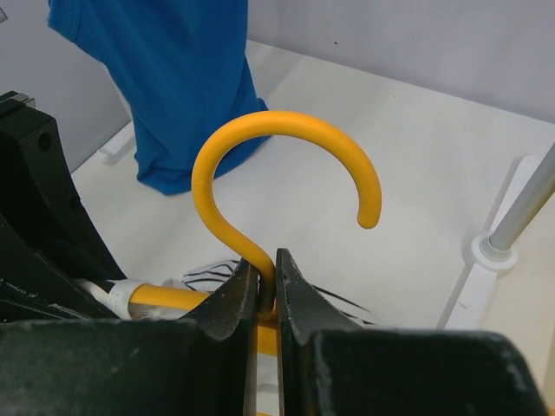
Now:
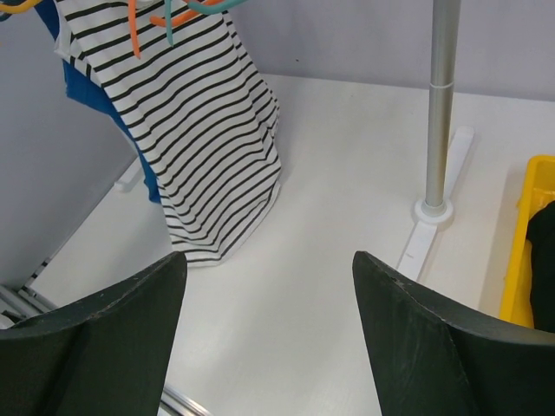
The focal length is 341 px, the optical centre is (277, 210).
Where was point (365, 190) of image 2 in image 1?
[407, 212]
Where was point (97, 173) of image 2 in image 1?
[76, 135]
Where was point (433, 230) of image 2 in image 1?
[492, 278]
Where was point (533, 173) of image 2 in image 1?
out of view
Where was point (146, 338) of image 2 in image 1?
on the gripper
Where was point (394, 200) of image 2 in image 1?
[441, 230]
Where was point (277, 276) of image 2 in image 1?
hidden
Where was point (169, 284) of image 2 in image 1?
on the gripper
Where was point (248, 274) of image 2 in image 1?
hidden
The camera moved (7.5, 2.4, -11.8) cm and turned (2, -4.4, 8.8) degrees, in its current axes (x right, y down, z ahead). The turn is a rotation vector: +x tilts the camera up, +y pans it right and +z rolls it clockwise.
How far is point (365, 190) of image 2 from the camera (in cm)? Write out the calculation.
Match in image 1: (407, 212)
Lens distortion: small
Without the rotation = (407, 212) rotated by (-2, 4.4, -8.8) degrees = (437, 202)
Disparity in x = 437 - 365 = 72 px
Pixels from centre = 437 - 277 = 160 px
Depth = (focal length * move right - pixels from centre * move ahead) / disparity = (341 * 7.5 - 160 * (-11.8)) / 72 = (2557.5 - (-1888)) / 72 = 4445.5 / 72 = 61.7 cm
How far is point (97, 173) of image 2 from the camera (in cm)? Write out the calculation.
Match in image 1: (76, 135)
Lens distortion: small
Without the rotation = (76, 135) rotated by (-2, 4.4, -8.8) degrees = (103, 178)
Disparity in x = 103 - 97 = 6 px, too small to triangulate
Depth by eye: about 81.8 cm
